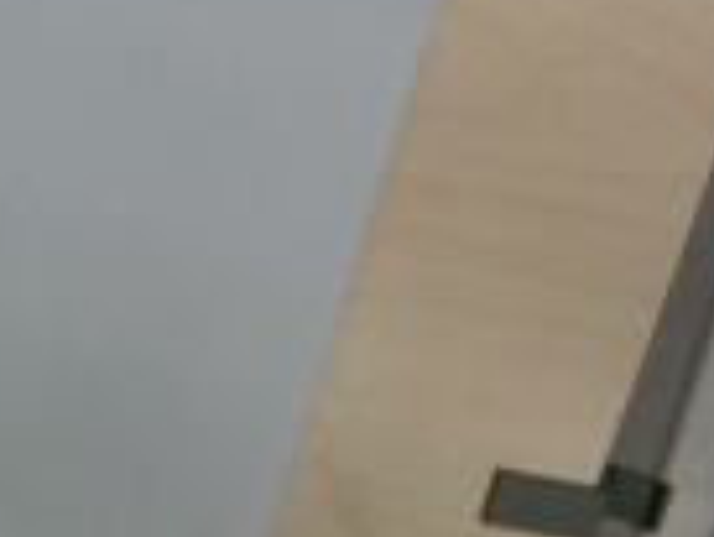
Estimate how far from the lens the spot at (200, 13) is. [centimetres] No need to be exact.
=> I'd estimate 35 cm.
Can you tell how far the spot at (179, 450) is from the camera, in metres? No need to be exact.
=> Roughly 0.38 m.
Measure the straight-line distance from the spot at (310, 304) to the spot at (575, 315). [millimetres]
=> roughly 108 mm
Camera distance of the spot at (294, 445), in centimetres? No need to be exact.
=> About 39 cm from the camera.
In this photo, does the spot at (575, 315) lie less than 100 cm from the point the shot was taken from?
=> yes
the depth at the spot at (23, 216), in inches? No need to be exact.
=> Roughly 14 in.
